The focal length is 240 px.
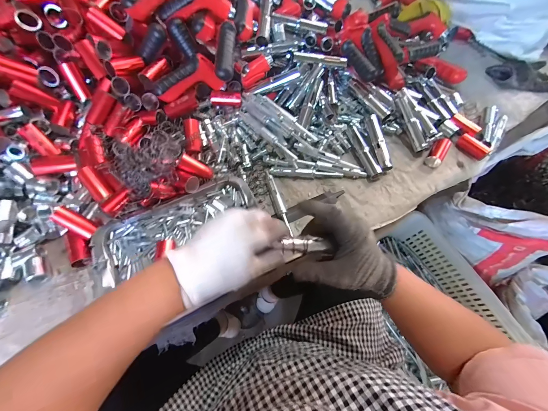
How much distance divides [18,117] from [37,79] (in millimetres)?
80

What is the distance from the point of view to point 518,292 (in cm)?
76.0

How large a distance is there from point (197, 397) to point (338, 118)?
0.634m

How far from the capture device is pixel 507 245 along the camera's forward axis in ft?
2.034

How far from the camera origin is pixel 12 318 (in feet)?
1.248

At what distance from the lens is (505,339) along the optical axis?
301 millimetres

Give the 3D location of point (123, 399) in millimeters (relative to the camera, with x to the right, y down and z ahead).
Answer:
(-302, 390, 502)

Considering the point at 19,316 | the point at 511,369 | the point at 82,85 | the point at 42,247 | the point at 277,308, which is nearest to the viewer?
the point at 511,369

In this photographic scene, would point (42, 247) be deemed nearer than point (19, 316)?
No

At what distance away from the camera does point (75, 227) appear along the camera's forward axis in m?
0.403

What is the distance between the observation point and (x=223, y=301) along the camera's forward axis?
39.2cm

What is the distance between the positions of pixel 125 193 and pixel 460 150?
68.6 centimetres

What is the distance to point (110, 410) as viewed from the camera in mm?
483

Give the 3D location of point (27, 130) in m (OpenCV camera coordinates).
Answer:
(-0.423, -0.129, 0.425)

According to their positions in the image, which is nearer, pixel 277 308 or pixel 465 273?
pixel 465 273

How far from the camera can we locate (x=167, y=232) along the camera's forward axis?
423 millimetres

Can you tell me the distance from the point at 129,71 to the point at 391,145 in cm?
54.3

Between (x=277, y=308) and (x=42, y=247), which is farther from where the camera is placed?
(x=277, y=308)

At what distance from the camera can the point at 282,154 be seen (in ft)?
1.667

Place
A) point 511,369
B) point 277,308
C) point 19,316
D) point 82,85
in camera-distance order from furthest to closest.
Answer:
point 277,308 > point 82,85 > point 19,316 > point 511,369

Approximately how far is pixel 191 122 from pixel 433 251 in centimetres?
84.8

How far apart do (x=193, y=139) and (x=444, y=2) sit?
860mm

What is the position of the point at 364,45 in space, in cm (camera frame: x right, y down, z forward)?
(20.5, -36.2, 53.8)
